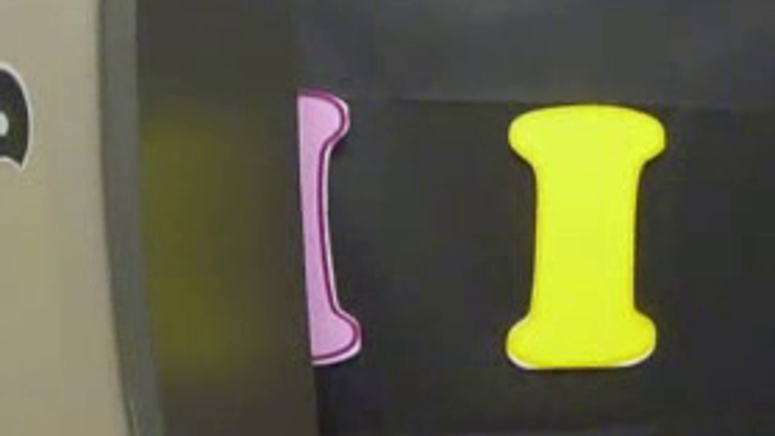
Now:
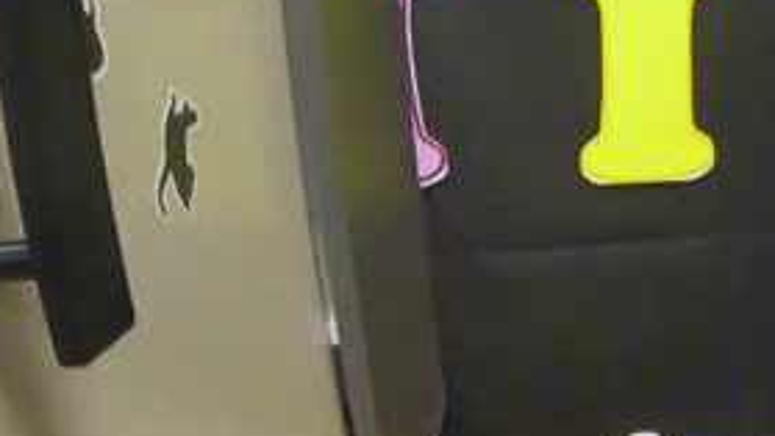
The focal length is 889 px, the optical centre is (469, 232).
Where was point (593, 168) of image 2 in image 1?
[520, 350]
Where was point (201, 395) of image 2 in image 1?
out of view
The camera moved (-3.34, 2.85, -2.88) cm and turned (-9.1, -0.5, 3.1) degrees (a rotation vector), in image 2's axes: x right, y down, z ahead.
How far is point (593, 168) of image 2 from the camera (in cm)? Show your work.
Same point in image 1: (520, 350)
Lens distortion: too large to triangulate
Estimated depth ≈ 43.3 cm
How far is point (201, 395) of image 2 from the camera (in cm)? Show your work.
Same point in image 1: out of view, so can't triangulate
Estimated depth ≈ 13.8 cm
